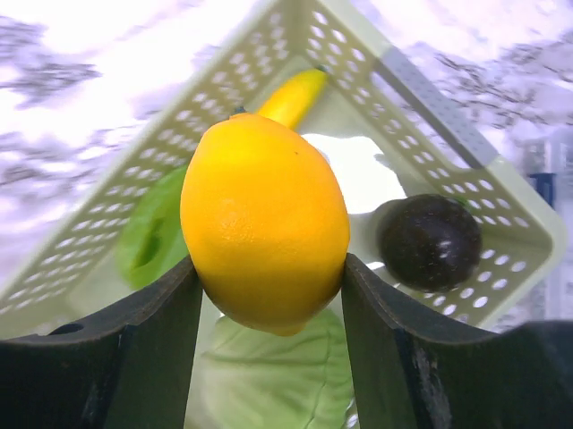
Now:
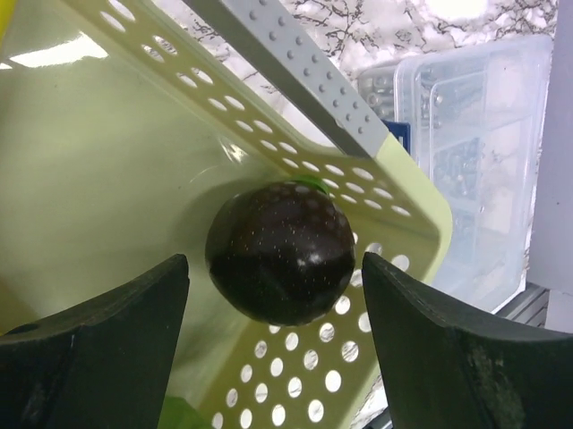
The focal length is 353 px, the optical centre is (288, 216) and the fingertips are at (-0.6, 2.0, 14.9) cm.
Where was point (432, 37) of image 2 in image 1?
out of view
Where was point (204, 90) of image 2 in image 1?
[396, 135]
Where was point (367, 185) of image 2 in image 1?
[492, 197]
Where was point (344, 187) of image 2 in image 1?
[482, 206]
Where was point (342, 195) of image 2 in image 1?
[484, 217]
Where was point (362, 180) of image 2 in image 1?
[488, 193]
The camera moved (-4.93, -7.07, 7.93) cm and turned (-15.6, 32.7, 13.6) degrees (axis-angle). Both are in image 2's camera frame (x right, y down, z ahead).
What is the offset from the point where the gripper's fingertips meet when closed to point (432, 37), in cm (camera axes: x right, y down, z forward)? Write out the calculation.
In image 1: out of view, so can't triangulate
Estimated depth ≈ 22.8 cm
Right of the camera ≈ 9.4 cm
Down from the camera ≈ -11.7 cm
Offset = (right, down, depth) - fingertips = (9.4, -11.7, 22.8) - (-0.6, 2.0, 14.9) = (10.0, -13.7, 7.9) cm
If I closed now, would that point be between the fingertips? no
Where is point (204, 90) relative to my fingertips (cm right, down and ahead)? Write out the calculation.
In image 1: (396, 135)
Lens distortion: small
Without the rotation = (396, 135) rotated by (15.6, -32.7, -13.6) degrees = (151, 20)
Parallax in y = 20 - 90 = -70 px
Pixels from centre = 20 - 216 = -196 px
Depth = (focal length × move down - pixels from centre × move ahead) / parallax = (353 × (-7.07) - (-196) × 7.93) / (-70) = (-2495.71 - (-1554.28)) / (-70) = -941.43 / (-70) = 13.4 cm
Right of the camera = (x - centre x) × depth / focal length = (204 - 288) × 13.4 / 353 = -3.2 cm
Down from the camera = (y - centre y) × depth / focal length = (90 - 216) × 13.4 / 353 = -4.8 cm
Offset = (right, down, depth) - fingertips = (-3.2, -4.8, 13.4) - (-0.6, 2.0, 14.9) = (-2.6, -6.8, -1.5) cm
If I closed now, would that point be between the fingertips? no
